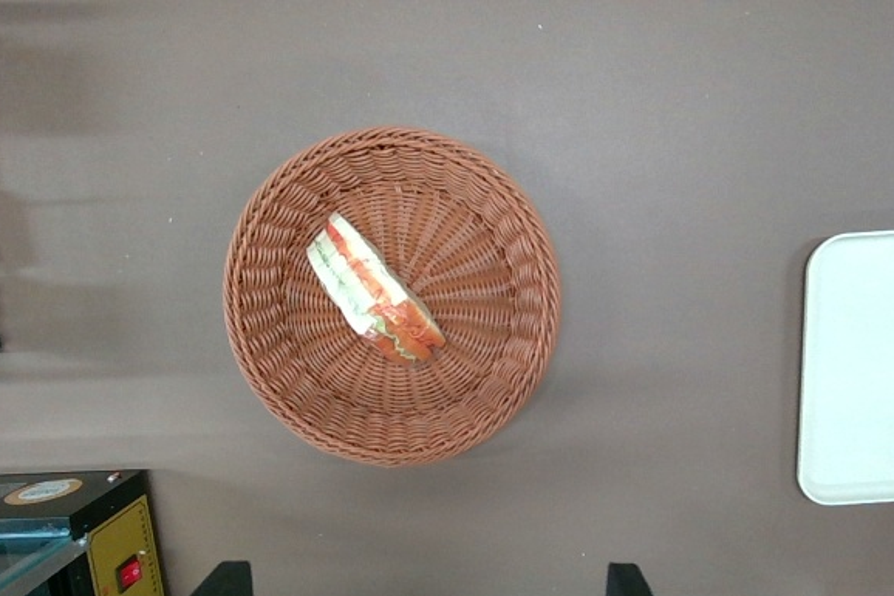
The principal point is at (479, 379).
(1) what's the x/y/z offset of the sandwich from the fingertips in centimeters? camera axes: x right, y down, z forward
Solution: -7.0, -12.0, 30.0
